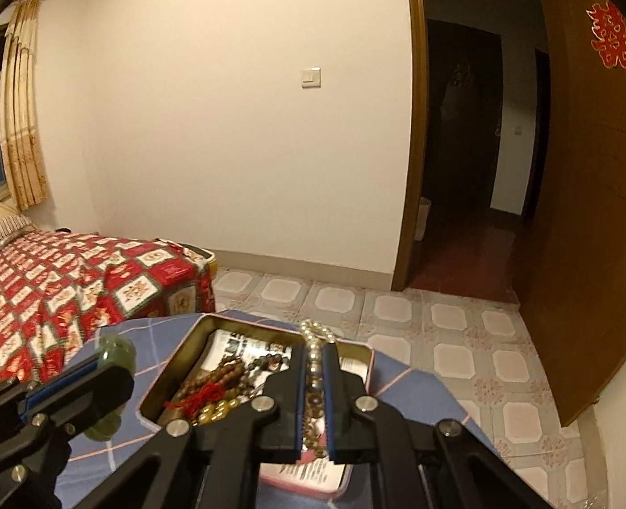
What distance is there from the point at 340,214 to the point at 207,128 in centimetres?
82.1

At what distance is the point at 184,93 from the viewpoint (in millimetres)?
1168

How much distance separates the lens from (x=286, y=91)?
108.0cm

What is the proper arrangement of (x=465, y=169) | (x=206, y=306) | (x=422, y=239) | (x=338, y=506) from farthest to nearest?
(x=465, y=169), (x=422, y=239), (x=206, y=306), (x=338, y=506)

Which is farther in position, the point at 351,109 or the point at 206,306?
the point at 351,109

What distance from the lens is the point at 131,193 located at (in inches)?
61.78

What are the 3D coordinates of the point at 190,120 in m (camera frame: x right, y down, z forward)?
(-0.643, -0.733, 1.238)

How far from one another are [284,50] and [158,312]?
46.29 inches

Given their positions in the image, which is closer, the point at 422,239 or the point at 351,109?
the point at 351,109

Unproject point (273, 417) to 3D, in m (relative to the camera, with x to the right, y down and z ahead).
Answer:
(-0.012, 0.047, 0.069)

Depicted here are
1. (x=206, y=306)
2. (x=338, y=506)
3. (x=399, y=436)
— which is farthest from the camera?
(x=206, y=306)

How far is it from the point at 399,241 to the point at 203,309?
0.998 meters

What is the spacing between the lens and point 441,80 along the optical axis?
2068mm

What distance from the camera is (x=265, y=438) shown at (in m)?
0.063

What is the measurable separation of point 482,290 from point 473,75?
2113 mm

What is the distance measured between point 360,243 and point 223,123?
922 mm

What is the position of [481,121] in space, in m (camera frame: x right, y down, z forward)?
(1.642, -1.358, 2.096)

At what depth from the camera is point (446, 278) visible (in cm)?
151.1

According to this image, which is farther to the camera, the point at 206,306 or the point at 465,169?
the point at 465,169

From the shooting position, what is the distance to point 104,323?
0.350 meters

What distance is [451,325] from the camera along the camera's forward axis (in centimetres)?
115.5

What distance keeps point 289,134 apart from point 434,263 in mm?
1178

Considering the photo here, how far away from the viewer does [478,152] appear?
224.8 centimetres
